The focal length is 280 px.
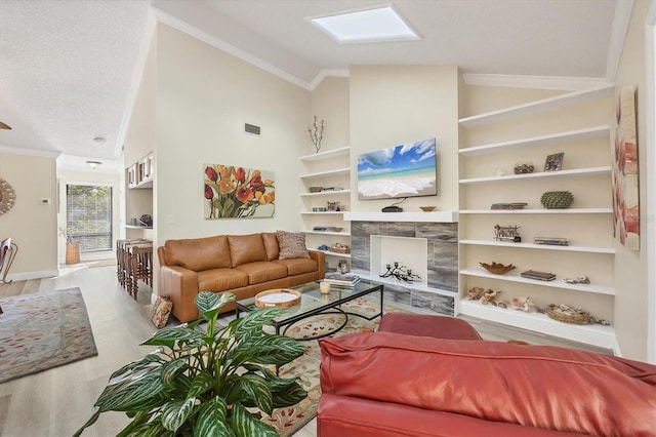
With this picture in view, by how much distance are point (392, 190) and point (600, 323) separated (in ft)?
8.56

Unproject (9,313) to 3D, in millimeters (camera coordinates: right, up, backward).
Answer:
(-3965, -1181, -3465)

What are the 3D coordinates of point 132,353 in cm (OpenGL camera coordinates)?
(-176, -122, -251)

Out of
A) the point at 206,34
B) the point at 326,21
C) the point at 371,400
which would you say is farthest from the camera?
the point at 206,34

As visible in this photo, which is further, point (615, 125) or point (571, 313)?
point (571, 313)

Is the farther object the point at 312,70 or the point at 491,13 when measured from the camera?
the point at 312,70

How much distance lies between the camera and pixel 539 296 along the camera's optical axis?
3.15 meters

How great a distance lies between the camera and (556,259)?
10.0ft

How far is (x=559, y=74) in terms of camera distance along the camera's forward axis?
2928 mm

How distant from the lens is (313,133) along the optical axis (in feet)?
18.3

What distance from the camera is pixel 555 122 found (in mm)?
3062

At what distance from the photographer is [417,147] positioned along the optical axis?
147 inches

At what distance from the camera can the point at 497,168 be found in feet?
11.1

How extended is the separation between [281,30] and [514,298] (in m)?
4.49

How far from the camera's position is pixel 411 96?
389 centimetres

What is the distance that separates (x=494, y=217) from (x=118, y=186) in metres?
10.2

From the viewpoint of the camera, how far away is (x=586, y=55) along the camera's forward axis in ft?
8.25

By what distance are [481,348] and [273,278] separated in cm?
335

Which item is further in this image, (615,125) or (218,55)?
(218,55)

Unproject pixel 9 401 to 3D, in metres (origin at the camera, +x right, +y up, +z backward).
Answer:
(-2.15, -1.24, -1.88)

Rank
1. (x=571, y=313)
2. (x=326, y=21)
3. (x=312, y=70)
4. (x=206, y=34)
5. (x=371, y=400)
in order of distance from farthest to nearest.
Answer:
(x=312, y=70)
(x=206, y=34)
(x=326, y=21)
(x=571, y=313)
(x=371, y=400)

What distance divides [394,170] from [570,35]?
7.08ft

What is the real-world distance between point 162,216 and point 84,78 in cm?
258
